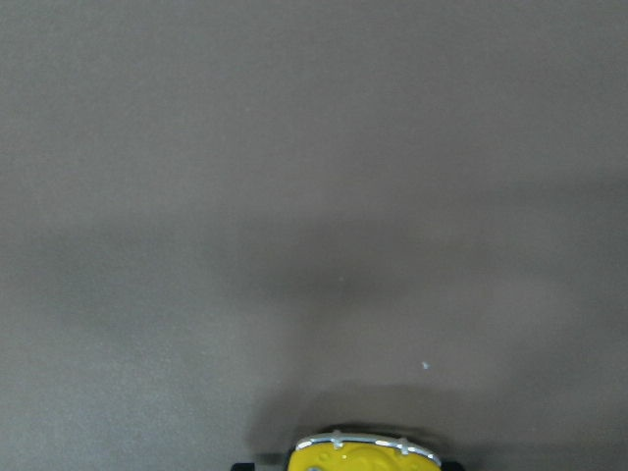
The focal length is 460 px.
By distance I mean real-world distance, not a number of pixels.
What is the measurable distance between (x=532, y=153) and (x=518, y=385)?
68mm

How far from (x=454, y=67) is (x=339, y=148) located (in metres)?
0.031

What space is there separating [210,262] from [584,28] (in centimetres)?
10.2

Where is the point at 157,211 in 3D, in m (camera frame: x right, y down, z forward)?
(-0.040, -0.007, 0.115)

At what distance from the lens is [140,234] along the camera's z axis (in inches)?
4.64

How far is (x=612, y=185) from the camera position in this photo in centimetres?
10.8

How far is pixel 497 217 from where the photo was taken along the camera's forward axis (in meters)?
0.113

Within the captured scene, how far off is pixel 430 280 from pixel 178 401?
0.277ft

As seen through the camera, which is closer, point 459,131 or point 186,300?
point 459,131

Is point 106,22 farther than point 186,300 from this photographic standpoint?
No

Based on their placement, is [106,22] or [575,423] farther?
[575,423]

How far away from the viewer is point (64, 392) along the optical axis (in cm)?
14.0

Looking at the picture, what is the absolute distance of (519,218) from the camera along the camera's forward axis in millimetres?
112

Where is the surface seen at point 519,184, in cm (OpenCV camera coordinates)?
(4.9, -1.3, 10.9)

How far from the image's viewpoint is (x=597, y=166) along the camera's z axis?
0.107 m

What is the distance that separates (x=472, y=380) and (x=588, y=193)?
0.197 feet

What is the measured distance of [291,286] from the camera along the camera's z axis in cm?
12.2

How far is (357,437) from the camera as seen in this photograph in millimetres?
132

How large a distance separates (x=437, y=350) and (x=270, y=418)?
0.055m

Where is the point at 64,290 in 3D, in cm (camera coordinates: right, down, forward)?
(-6.9, 1.5, 12.5)

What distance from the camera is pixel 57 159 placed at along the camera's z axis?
11.1cm
